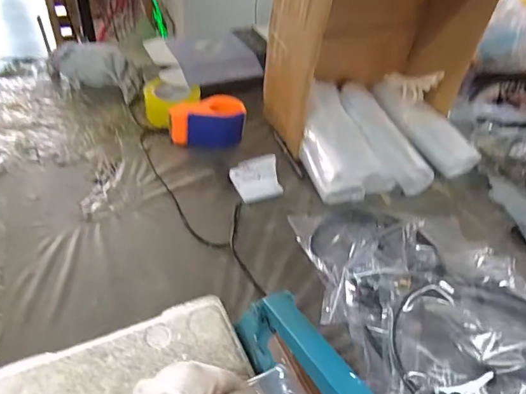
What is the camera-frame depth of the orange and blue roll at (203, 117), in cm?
89.8
